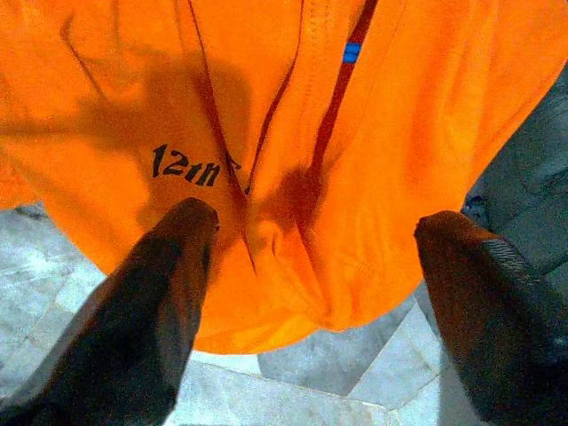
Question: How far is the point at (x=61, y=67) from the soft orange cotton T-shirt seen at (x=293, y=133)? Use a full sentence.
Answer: The 3D distance between the point at (x=61, y=67) and the soft orange cotton T-shirt seen at (x=293, y=133) comes to 0.083 m.

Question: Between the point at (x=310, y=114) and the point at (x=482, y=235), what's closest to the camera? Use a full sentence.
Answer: Looking at the point at (x=310, y=114) and the point at (x=482, y=235), the camera sits closer to the point at (x=482, y=235).

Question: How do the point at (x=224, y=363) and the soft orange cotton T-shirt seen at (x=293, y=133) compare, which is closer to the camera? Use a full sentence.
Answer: Between the soft orange cotton T-shirt seen at (x=293, y=133) and the point at (x=224, y=363), the nearer to the camera turns out to be the soft orange cotton T-shirt seen at (x=293, y=133).

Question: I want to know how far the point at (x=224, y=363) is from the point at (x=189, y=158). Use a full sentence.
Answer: The vector from the point at (x=224, y=363) to the point at (x=189, y=158) has a length of 0.643 m.

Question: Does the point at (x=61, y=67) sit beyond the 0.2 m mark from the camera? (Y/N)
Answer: N.

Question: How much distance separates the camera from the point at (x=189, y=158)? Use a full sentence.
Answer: The photo places the point at (x=189, y=158) at a depth of 0.160 m.

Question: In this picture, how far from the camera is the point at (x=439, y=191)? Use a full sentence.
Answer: The distance from the camera to the point at (x=439, y=191) is 0.177 m.

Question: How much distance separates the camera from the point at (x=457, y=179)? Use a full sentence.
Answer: The point at (x=457, y=179) has a depth from the camera of 0.176 m.

